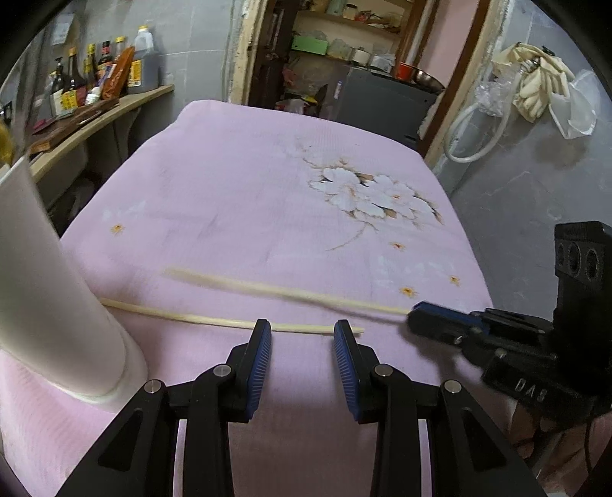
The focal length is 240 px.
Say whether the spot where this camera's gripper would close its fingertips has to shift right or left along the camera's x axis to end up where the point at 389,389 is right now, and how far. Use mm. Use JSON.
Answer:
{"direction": "right", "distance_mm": 30}

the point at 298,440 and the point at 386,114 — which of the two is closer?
the point at 298,440

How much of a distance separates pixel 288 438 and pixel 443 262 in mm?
222

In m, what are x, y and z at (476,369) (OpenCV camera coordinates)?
(0.153, 0.090, 0.151)

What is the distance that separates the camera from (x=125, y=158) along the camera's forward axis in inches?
23.53

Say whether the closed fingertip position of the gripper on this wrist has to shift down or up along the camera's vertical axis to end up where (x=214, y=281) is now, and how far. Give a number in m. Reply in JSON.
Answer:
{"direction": "up", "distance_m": 0.024}

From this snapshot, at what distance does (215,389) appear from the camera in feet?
0.226

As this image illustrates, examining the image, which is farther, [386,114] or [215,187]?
[386,114]

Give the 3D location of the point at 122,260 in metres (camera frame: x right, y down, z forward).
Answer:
(-0.147, -0.006, 0.151)

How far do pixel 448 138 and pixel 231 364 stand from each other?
2.777 ft

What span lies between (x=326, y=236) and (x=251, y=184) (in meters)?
0.102

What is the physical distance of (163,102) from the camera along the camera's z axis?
0.549 meters

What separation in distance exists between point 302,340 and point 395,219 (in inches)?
7.16

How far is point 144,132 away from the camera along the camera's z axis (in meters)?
0.625

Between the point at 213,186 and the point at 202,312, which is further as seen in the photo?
the point at 213,186

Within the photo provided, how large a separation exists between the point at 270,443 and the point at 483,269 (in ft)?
2.362

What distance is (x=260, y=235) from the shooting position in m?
0.192

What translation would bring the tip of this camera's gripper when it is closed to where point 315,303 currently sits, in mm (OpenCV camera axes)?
(9, -9, 32)

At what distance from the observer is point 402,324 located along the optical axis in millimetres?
165

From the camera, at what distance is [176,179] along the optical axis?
0.719ft

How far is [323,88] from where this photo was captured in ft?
4.015

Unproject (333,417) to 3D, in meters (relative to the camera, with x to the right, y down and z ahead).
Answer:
(0.018, 0.088, 0.117)

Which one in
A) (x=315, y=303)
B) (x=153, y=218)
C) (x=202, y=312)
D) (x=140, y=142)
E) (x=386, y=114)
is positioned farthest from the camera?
(x=386, y=114)

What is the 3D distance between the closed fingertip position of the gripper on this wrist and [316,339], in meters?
0.021

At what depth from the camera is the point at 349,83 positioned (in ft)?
2.500

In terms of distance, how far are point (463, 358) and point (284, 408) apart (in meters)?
0.153

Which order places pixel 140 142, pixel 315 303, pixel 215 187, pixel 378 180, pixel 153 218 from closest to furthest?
pixel 315 303, pixel 153 218, pixel 215 187, pixel 378 180, pixel 140 142
